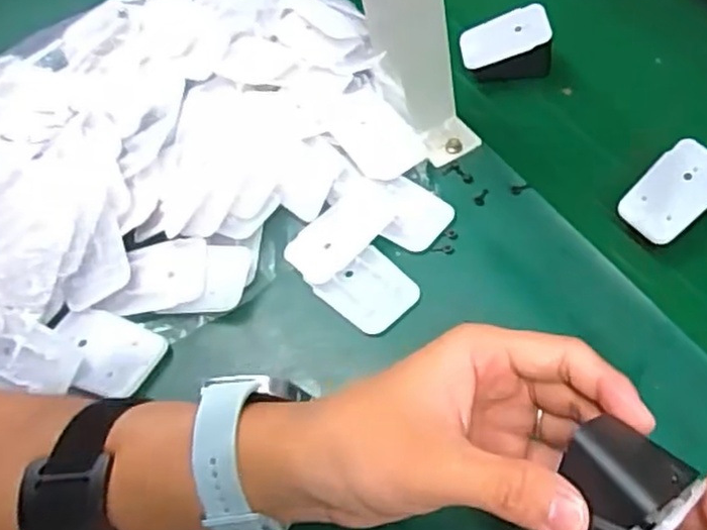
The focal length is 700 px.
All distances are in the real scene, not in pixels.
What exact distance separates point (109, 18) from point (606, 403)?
1.500 ft

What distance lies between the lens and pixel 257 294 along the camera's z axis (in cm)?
45.4

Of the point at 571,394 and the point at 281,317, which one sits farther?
the point at 281,317

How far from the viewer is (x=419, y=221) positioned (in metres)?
0.446

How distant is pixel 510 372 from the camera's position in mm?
280

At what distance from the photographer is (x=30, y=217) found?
46.3 centimetres

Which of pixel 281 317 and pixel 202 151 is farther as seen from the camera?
pixel 202 151

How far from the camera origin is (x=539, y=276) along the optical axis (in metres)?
0.411

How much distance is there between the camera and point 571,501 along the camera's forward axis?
0.752ft

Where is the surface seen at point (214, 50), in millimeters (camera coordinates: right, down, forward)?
(-95, -157, 546)

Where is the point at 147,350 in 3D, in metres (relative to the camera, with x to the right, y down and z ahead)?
(-0.111, 0.049, 0.437)

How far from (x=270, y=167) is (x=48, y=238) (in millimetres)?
130

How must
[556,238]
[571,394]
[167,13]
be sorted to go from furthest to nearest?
[167,13] → [556,238] → [571,394]

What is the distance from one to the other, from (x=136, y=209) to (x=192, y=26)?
159mm

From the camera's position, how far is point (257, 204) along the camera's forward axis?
47.3cm

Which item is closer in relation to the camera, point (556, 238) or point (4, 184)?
point (556, 238)

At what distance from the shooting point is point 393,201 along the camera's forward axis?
461 millimetres

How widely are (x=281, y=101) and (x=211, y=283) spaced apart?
0.149m

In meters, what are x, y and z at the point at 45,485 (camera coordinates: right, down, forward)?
(-0.121, 0.091, 0.328)

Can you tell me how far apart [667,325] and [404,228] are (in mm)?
173

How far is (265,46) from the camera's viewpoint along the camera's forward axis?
1.793 feet

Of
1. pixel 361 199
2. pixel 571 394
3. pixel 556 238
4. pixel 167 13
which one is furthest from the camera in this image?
pixel 167 13

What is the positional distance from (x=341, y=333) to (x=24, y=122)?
25.0 cm
